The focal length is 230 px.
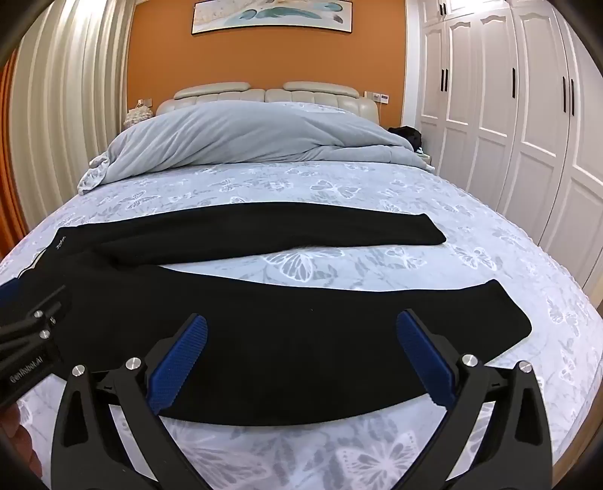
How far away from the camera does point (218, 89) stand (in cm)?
143.4

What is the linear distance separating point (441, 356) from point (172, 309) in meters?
0.26

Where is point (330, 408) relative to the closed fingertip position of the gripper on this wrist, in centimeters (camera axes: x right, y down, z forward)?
(2.4, 9.8, 2.6)

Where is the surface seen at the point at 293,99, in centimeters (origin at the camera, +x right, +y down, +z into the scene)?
(-4.7, -108.4, 149.0)

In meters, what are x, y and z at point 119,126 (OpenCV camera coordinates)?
(-1.718, -1.132, 1.483)

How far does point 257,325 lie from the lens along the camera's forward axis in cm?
22.6

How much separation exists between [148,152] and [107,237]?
56.8 cm

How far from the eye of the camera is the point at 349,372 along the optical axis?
0.18 metres

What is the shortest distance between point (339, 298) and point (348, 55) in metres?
2.14

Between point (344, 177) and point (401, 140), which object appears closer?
point (344, 177)

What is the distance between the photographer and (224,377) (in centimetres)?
17.2

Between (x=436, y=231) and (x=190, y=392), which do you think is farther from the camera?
(x=436, y=231)

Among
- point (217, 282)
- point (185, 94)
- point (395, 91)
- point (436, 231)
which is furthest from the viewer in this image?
point (395, 91)

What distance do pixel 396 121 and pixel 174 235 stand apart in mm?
2239

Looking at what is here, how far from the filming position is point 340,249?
36.6 cm

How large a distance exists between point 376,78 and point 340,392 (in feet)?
7.51

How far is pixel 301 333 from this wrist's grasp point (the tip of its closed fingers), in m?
0.11

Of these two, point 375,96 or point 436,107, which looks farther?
point 375,96

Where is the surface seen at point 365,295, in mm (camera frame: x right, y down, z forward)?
(79, 61, 270)

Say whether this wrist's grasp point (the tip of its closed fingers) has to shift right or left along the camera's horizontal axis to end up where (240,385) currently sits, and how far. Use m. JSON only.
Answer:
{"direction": "left", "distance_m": 0.052}

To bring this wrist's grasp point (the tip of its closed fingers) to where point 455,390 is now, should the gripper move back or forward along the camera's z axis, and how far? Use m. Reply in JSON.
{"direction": "back", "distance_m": 0.075}

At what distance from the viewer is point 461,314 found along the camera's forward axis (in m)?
0.24

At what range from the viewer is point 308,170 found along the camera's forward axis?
2.615ft

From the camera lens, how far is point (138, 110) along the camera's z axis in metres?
1.43

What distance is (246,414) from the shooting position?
0.475 ft

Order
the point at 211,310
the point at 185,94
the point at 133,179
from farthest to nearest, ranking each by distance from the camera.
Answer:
the point at 185,94, the point at 133,179, the point at 211,310

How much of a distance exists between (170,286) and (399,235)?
37.9 centimetres
